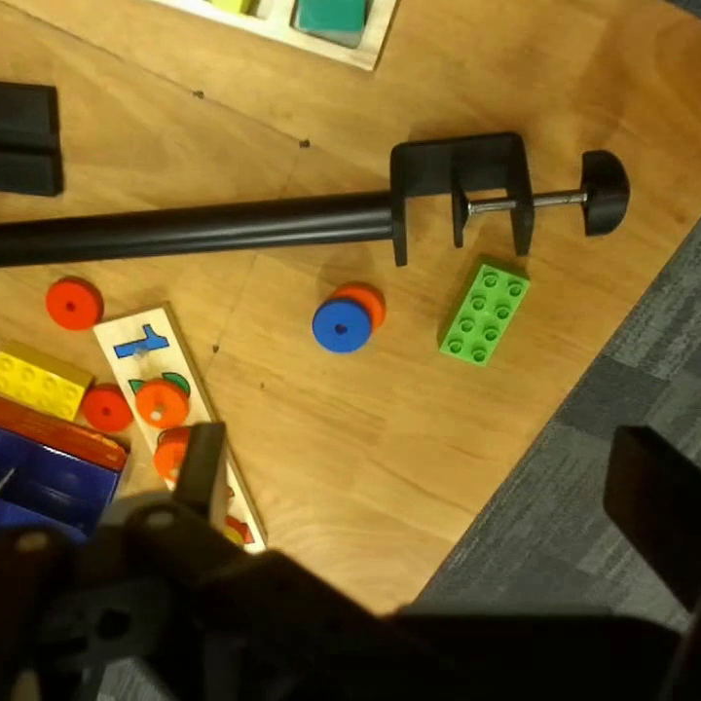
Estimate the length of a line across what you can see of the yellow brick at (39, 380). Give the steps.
Actual size ≈ 3.8 cm
Edge pixels: (29, 405), (50, 356)
Apparent size = √((50 − 29)² + (405 − 356)²) = 53 px
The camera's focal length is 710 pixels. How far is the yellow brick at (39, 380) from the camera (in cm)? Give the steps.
Distance from the camera = focal length × actual size / apparent size = 710 × 3.8 / 53 = 50.9 cm
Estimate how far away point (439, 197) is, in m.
0.426
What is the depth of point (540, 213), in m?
0.423
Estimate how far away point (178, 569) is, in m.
0.102
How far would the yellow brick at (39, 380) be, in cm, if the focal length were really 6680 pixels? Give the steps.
Distance from the camera = focal length × actual size / apparent size = 6680 × 3.8 / 53 = 478.9 cm
